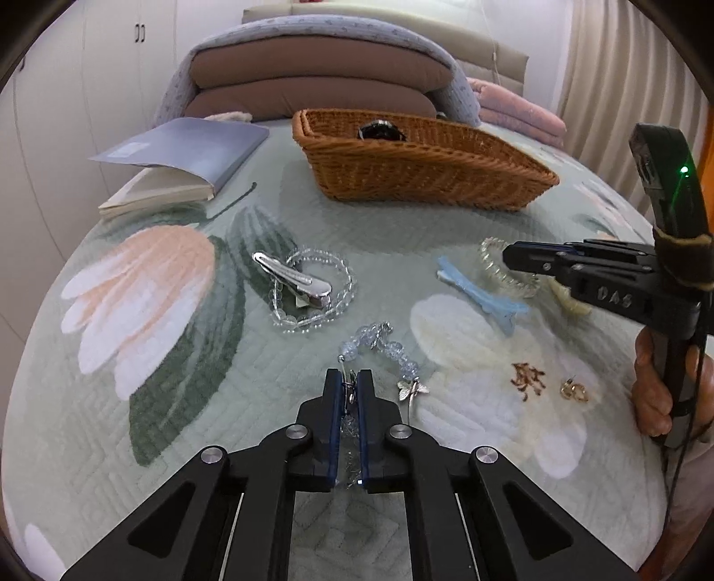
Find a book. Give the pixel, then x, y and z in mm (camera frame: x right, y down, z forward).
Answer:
[178, 160], at (-184, -154, 221)

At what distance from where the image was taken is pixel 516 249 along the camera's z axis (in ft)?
0.54

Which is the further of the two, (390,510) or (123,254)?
(123,254)

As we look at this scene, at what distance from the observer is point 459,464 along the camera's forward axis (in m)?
0.07

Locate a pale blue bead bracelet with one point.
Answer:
(383, 347)

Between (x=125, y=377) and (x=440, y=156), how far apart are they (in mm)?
261

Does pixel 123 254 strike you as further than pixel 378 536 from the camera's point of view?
Yes

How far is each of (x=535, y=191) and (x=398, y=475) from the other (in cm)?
30.4

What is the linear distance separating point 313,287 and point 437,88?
73.3 cm

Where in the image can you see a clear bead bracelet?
(300, 324)

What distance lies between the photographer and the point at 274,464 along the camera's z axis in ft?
0.20

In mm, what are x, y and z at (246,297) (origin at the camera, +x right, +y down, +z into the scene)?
(-62, -5, 156)

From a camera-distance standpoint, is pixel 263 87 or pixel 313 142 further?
pixel 263 87

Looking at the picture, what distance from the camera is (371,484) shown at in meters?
0.07

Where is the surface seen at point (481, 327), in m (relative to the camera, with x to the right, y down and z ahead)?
(0.079, 0.013, 0.155)

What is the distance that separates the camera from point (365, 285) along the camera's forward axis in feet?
0.56

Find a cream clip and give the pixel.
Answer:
[568, 302]

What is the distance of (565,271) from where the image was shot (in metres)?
0.12

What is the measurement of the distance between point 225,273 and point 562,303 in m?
0.26

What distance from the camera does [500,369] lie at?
136 mm

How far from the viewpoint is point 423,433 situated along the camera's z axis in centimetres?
7.8

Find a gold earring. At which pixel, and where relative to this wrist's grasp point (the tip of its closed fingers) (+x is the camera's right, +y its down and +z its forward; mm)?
(573, 390), offset (140, 19, -4)

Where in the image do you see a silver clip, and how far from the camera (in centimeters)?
(289, 279), 15.7 centimeters
